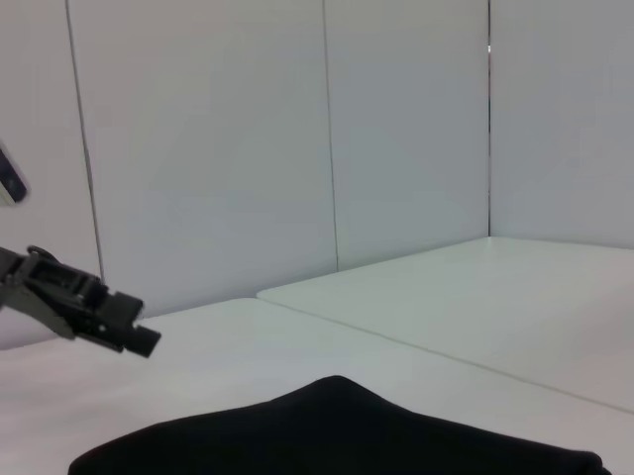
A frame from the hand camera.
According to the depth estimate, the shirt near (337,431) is 0.43 m from the camera.
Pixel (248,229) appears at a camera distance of 0.89 m.
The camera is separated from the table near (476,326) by 0.67 m.
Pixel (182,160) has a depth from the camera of 0.81 m.
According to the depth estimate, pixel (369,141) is 1.01 m from the camera.
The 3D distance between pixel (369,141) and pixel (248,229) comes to 0.27 m.
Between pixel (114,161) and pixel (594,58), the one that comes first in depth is pixel (114,161).
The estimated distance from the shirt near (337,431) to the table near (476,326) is 0.29 m.
